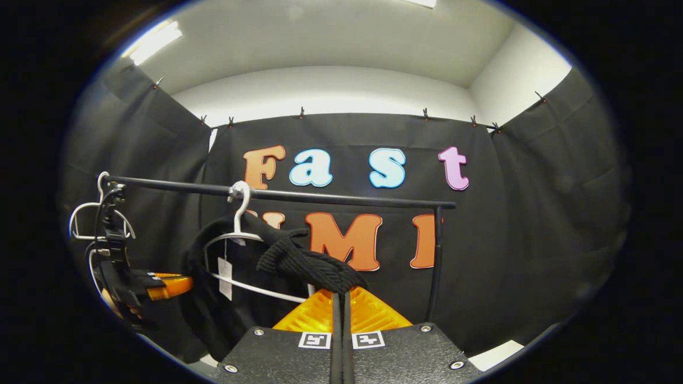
distance from camera to the point at (436, 291) - 36.2 centimetres
distance from camera to the point at (450, 120) - 112.9 centimetres
distance from camera to the point at (448, 308) - 75.5 centimetres
